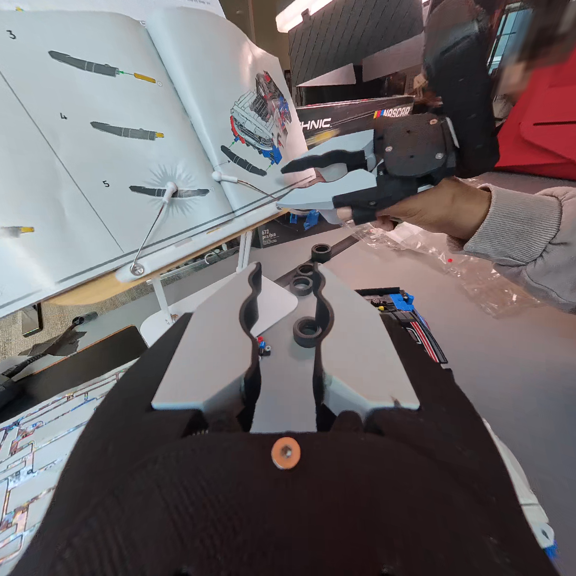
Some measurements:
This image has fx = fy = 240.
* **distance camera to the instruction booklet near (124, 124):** 21.8cm
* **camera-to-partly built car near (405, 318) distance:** 28.6cm
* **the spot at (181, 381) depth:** 6.9cm
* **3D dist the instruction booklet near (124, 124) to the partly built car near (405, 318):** 34.7cm
